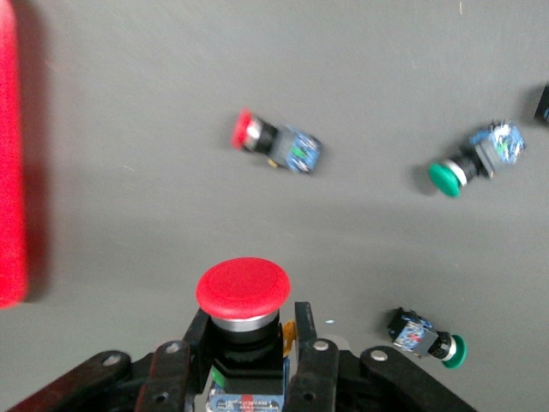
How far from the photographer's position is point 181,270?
37.7 cm

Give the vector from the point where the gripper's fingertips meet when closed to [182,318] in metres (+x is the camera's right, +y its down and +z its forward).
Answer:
(-0.103, 0.068, 0.232)

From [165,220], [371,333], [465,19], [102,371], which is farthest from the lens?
[371,333]

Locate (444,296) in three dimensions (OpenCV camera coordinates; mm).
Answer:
(192, 99, 378)

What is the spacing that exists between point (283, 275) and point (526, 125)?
31.3 centimetres

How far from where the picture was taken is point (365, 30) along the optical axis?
29.9cm

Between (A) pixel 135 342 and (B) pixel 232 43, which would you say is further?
(A) pixel 135 342

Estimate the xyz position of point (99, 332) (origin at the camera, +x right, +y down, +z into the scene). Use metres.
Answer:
(-0.218, 0.151, 0.405)

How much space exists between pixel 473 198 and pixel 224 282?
0.997 ft

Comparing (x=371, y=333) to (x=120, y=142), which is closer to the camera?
(x=120, y=142)

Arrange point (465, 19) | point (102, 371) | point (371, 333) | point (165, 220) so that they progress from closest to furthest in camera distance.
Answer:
point (102, 371), point (465, 19), point (165, 220), point (371, 333)

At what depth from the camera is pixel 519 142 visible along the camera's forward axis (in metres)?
0.296

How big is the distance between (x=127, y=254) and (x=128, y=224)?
37 mm

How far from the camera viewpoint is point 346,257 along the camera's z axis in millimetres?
366

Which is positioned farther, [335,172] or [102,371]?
[335,172]

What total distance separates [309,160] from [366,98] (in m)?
0.082

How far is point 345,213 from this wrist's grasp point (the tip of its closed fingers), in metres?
0.212

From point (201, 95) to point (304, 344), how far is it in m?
0.268

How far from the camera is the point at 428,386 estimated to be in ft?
0.305

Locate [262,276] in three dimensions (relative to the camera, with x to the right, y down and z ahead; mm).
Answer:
(-7, 30, 149)

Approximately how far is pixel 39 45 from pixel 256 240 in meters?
0.280

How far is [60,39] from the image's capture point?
0.307 metres

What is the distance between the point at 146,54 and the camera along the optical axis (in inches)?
12.21

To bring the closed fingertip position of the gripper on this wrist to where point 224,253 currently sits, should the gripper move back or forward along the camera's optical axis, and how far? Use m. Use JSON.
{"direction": "forward", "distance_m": 0.205}

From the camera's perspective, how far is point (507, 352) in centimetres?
39.8

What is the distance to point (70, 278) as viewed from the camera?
15.12 inches

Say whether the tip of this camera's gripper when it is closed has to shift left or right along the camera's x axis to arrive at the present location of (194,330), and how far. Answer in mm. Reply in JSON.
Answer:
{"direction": "left", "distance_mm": 23}
